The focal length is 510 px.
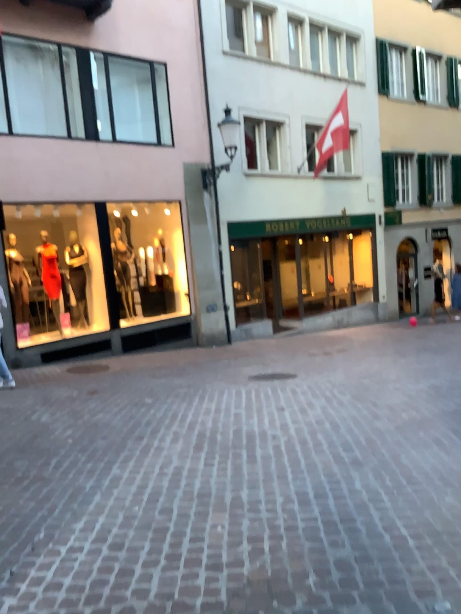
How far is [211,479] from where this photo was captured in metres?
3.45

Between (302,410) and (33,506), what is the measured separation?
8.42ft

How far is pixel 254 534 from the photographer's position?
271 centimetres

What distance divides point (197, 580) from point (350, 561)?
2.40 ft

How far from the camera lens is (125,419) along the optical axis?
480cm

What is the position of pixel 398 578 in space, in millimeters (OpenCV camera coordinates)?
(758, 1247, 2301)

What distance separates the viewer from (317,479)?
3371 mm

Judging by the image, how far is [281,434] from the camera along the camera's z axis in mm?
4297

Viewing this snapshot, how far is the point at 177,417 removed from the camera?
4.83 metres

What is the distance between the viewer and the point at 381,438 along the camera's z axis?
13.4 ft

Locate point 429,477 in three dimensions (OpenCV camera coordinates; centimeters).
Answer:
(132, 116, 337)

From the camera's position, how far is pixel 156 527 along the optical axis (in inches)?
112

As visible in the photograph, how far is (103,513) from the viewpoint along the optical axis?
10.0 ft

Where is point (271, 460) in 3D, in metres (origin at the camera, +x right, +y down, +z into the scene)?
(0.31, 1.17, 3.74)
